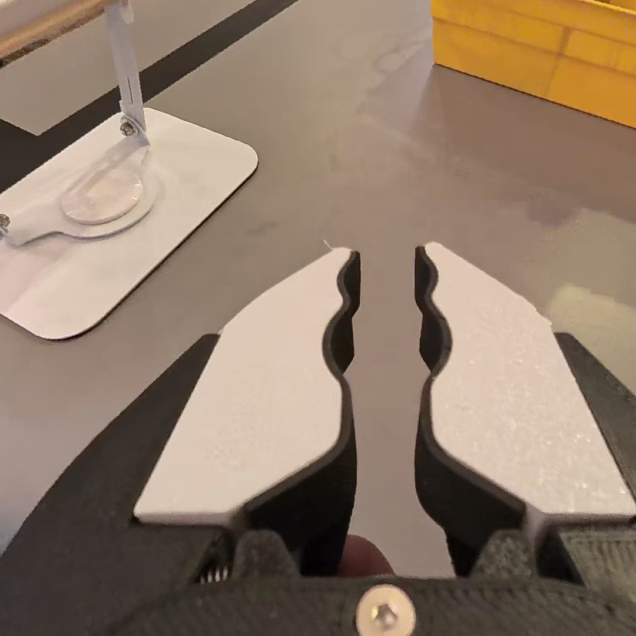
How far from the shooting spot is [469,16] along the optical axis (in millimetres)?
417

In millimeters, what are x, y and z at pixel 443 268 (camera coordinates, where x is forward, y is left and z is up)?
(110, -32, 13)

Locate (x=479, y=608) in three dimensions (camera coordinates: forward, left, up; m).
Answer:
(0.050, -0.018, -0.030)

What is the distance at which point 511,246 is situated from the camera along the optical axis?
348 mm

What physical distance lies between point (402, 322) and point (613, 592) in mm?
278

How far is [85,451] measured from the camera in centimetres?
7.9

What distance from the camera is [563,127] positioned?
412 millimetres

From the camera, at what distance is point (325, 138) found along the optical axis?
1.445 ft

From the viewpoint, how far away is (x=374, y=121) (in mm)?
445

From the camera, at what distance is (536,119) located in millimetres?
421

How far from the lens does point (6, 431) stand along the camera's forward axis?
327 mm
